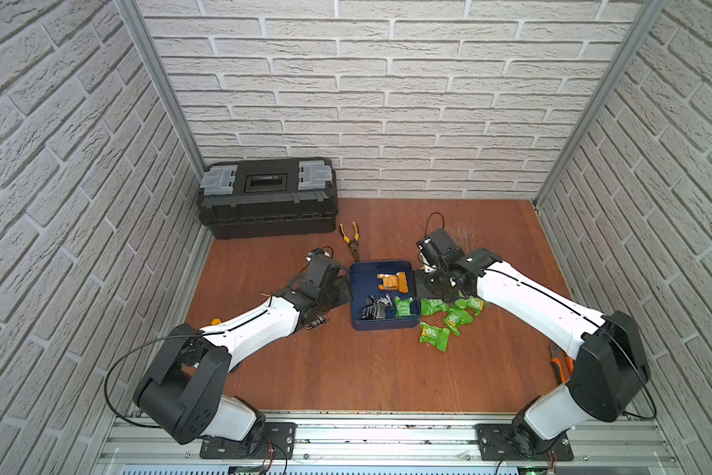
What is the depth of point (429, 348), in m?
0.899
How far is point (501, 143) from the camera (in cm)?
109.1
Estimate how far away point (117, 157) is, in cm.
76.2
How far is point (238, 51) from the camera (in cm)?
87.4
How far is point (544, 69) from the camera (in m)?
0.910
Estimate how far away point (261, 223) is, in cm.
103.0
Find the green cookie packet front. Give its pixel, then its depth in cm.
(455, 318), 92.7 cm
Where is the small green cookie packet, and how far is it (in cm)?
(404, 306), 94.2 cm
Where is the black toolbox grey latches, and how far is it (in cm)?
(276, 196), 99.9 cm
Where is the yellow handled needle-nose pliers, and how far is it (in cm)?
(354, 243), 110.3 cm
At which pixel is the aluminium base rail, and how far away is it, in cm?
(336, 465), 73.3 cm
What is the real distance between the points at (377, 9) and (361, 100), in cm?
23.4
